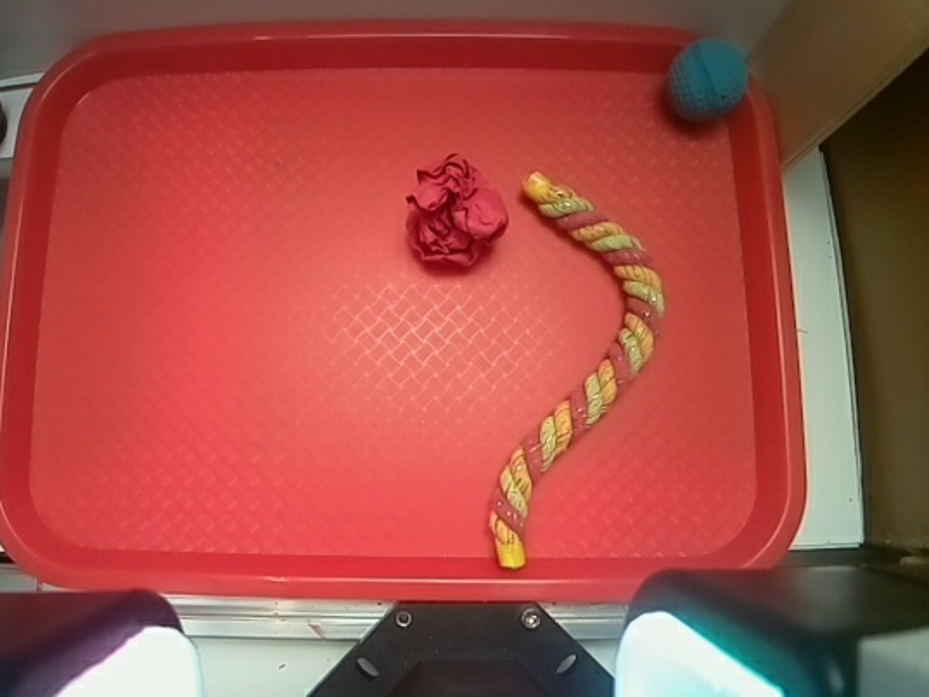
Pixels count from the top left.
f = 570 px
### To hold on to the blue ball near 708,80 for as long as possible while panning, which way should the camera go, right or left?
right

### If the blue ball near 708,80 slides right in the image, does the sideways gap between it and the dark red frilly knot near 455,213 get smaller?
no

